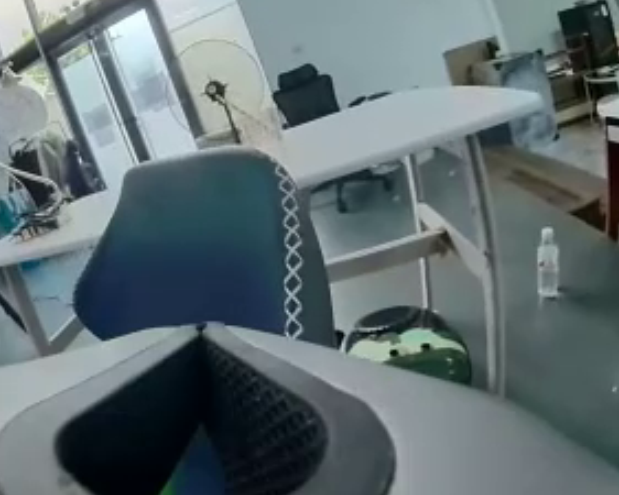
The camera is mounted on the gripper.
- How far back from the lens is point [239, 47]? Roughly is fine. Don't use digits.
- nine feet
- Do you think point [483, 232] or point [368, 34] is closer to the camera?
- point [483, 232]
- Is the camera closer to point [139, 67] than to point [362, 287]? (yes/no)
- no
